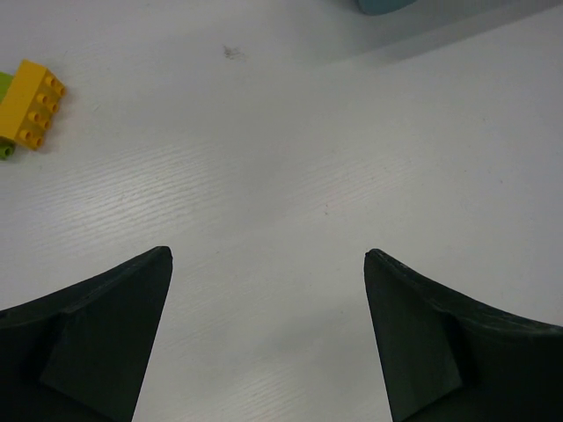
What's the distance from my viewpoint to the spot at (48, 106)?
28.3 centimeters

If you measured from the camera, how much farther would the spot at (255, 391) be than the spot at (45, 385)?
22.3 centimeters

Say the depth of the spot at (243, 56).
32.8 centimeters

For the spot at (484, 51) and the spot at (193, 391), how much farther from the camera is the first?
8.6 centimeters

